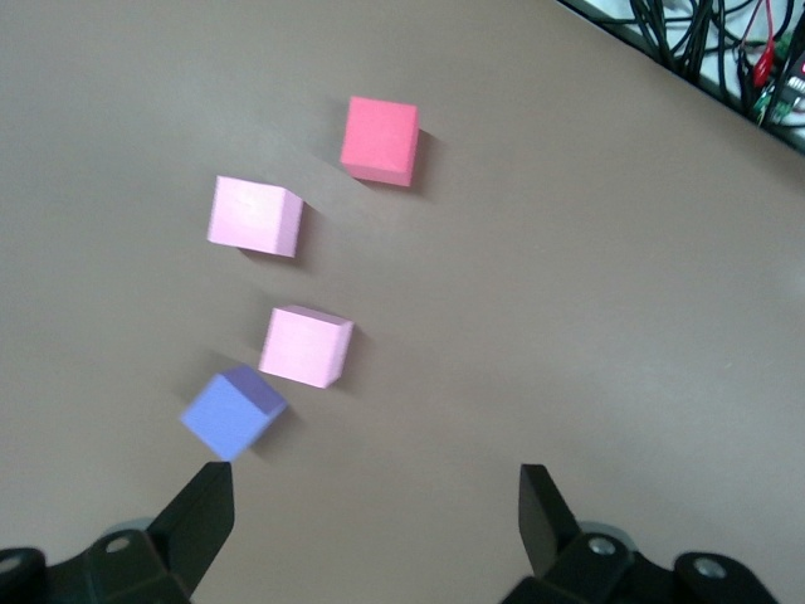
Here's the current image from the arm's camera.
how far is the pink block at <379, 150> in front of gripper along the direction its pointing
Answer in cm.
28.0 centimetres
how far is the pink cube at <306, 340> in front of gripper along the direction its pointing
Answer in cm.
27.9 centimetres
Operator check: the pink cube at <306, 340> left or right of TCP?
Left
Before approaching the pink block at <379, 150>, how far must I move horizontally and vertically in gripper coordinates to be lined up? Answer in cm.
Left 1.4 centimetres, then up 17.6 centimetres
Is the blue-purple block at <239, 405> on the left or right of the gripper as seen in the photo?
Left
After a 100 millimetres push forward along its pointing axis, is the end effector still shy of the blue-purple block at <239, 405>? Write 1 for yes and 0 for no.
1
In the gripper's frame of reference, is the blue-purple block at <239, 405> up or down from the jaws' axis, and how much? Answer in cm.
Down 5.3 centimetres
